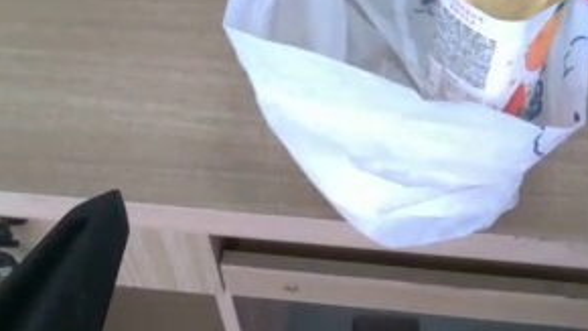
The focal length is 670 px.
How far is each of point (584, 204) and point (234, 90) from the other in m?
0.254

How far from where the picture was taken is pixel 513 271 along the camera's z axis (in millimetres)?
510

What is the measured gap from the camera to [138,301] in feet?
3.397

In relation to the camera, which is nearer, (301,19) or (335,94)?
(335,94)

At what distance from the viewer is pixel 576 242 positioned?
16.20 inches

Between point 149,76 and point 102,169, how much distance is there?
0.090m

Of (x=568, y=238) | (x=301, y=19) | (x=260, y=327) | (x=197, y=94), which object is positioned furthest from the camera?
(x=260, y=327)

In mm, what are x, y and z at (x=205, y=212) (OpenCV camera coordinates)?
(-55, 30, 427)

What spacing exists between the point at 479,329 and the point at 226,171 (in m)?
0.832

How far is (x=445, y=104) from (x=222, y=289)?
0.265 meters

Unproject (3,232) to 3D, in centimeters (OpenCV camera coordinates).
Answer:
(-20.4, 4.8, 47.7)

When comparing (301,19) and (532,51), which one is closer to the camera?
(532,51)

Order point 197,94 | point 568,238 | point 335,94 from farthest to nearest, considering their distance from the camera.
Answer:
point 197,94, point 568,238, point 335,94

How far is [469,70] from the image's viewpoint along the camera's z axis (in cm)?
38.8

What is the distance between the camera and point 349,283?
514 mm

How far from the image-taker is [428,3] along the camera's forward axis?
21.61 inches

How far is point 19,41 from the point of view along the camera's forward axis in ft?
1.740

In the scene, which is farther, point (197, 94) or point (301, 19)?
point (197, 94)

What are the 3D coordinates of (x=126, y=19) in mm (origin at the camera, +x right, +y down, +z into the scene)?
(-130, -113, 546)

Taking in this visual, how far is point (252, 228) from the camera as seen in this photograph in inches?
17.11

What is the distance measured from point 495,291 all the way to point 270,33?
0.848 feet

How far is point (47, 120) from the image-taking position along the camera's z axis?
0.477 m

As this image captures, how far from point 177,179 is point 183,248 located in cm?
7.8
